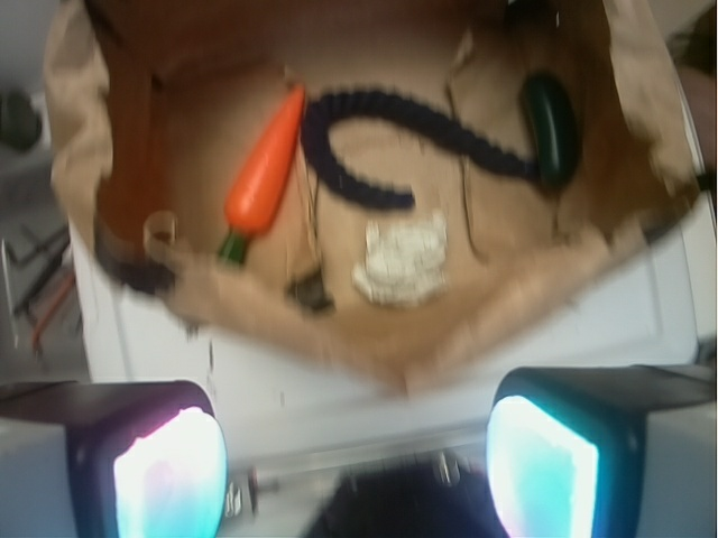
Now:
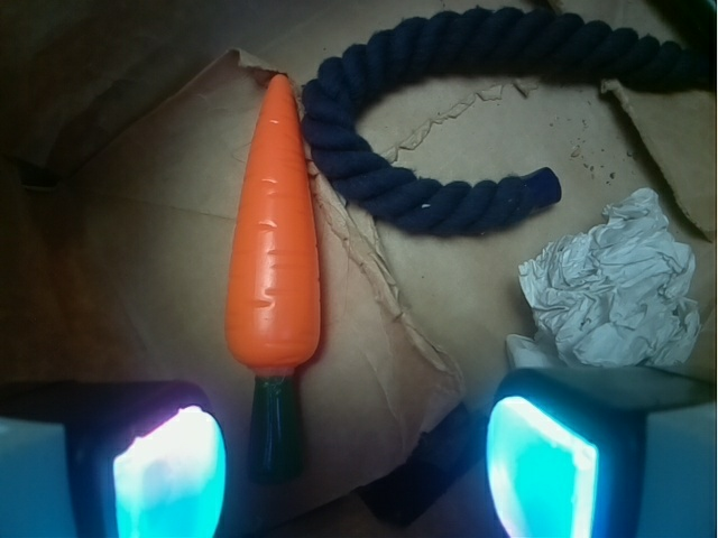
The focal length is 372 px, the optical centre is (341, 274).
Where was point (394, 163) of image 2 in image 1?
[341, 154]
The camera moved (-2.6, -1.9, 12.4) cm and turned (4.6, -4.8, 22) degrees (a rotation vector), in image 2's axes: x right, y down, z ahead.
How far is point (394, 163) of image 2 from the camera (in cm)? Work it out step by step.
Same point in image 1: (341, 154)
Lens distortion: small
Without the rotation = (341, 154) rotated by (-4.6, 4.8, -22) degrees = (333, 188)
Parallax in x = 333 - 394 = -61 px
Pixels from centre = 333 - 341 = -8 px
Depth = (focal length × move right - pixels from centre × move ahead) / parallax = (372 × (-2.6) - (-8) × 12.4) / (-61) = (-967.2 - (-99.2)) / (-61) = -868 / (-61) = 14.2 cm
